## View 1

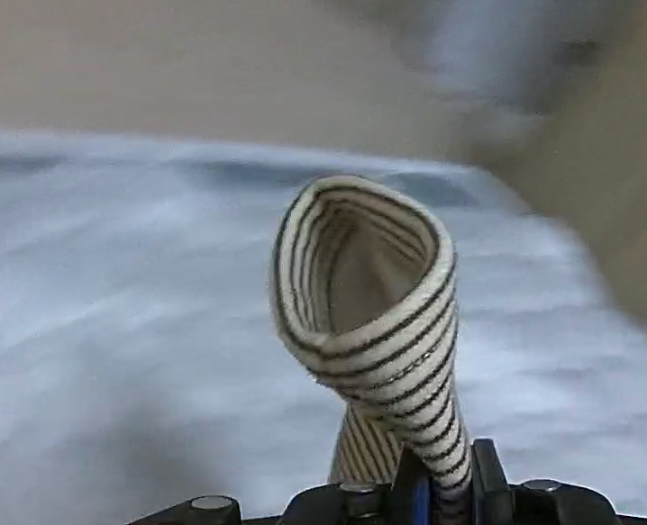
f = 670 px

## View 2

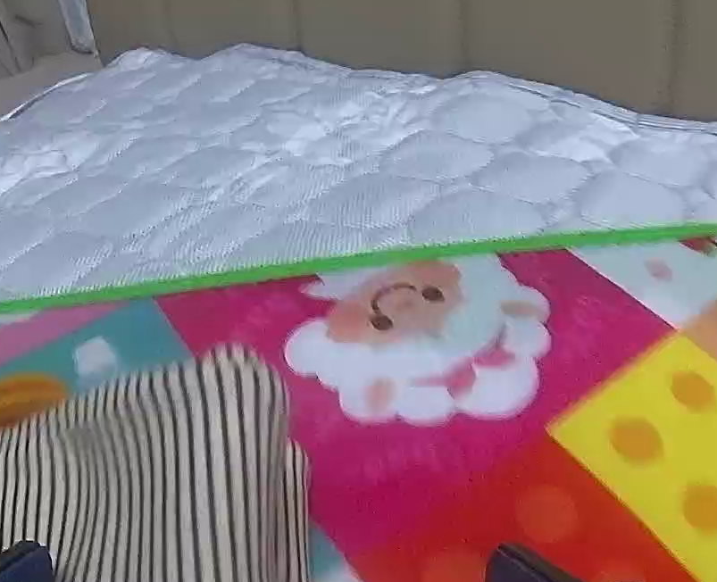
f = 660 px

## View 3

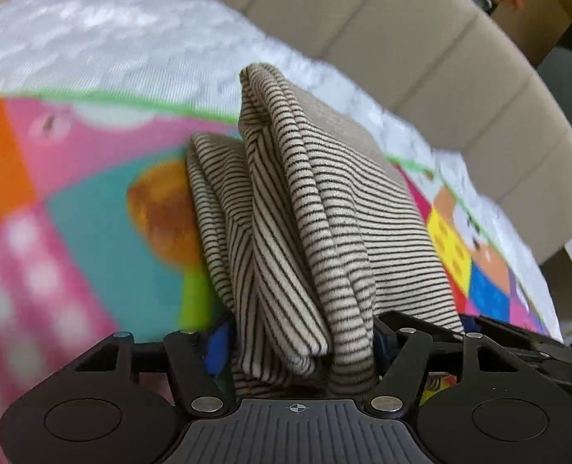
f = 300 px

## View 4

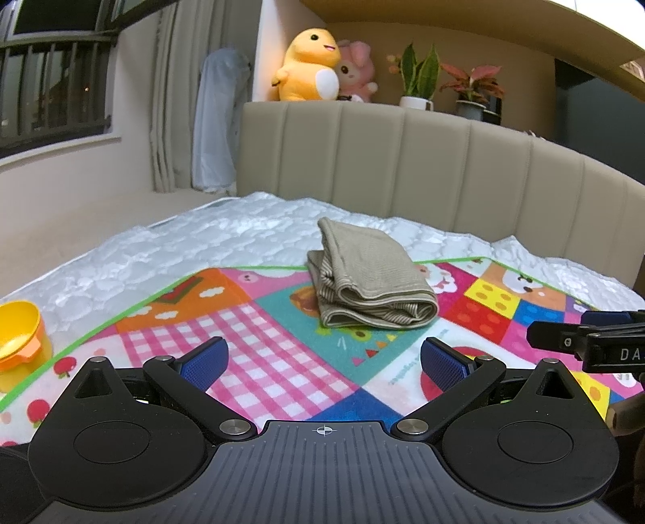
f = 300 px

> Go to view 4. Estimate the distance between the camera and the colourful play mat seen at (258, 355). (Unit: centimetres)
Approx. 30.5 centimetres
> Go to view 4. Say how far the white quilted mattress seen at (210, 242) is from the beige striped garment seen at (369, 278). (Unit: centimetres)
Approx. 36.2 centimetres
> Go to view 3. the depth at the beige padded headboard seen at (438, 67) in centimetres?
Approx. 48.3 centimetres
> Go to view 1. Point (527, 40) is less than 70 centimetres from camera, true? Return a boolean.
False
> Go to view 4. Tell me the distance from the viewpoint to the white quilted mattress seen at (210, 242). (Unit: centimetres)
Approx. 59.3 centimetres
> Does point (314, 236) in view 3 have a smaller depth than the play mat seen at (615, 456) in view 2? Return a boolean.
True
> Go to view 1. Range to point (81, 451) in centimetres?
Approx. 32.4 centimetres
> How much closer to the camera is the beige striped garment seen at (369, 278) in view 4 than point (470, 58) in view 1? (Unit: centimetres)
95.4 centimetres
